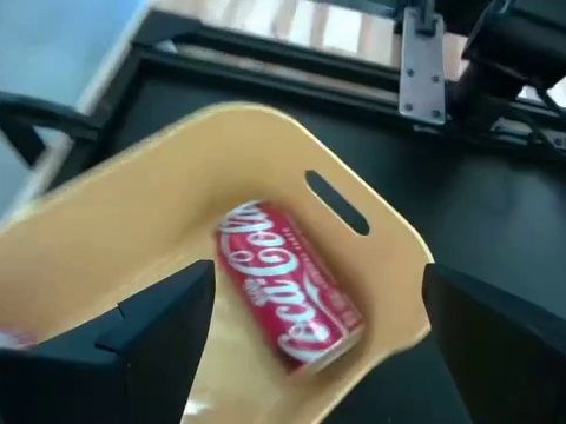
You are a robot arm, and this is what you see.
Calculate the distance from the surface at (206, 326) to the surface at (267, 299). Measure in inches. Tell me briefly.
Roughly 6.3 in.
Compared with the surface at (206, 326), is the surface at (387, 299) farther from the camera? True or false?
true
From the camera, how far is the surface at (181, 107)? Measure in inches. Tell me briefly.
Somewhere near 15.3 in.
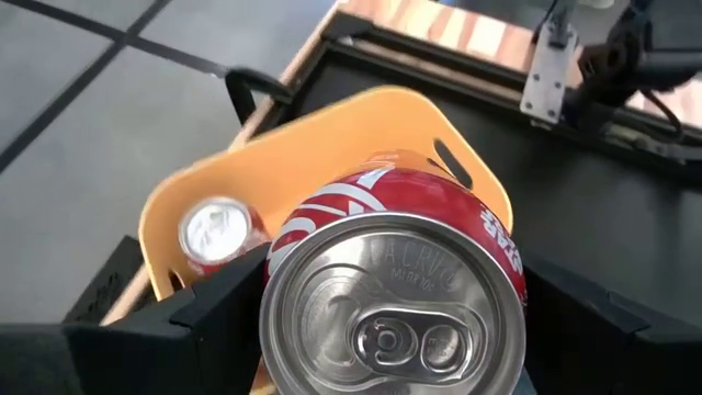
Calculate the distance from the surface at (100, 120) to the surface at (3, 252). Measure in inches. Tell me briefly.
Roughly 22.6 in.
Compared with the surface at (100, 120), is the surface at (3, 252) farther from the camera? True or false?
false
From the camera, how far is the surface at (443, 76)? Measure in inches. Tell me briefly.
Somewhere near 19.2 in.
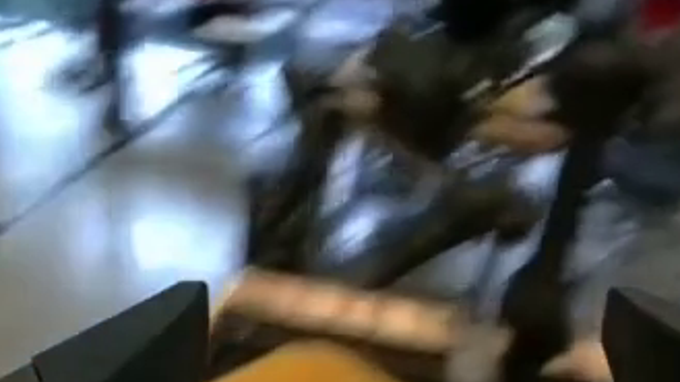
Calculate the distance from the surface at (98, 217) to the surface at (42, 199). Measure in inches. Tell me briefly.
Roughly 11.0 in.
Compared with the surface at (98, 217), is the surface at (129, 323) farther from the camera? True or false?
false
From the camera, how far is the surface at (42, 199)? Measure in inches. Tell me briefly.
Somewhere near 109.7 in.
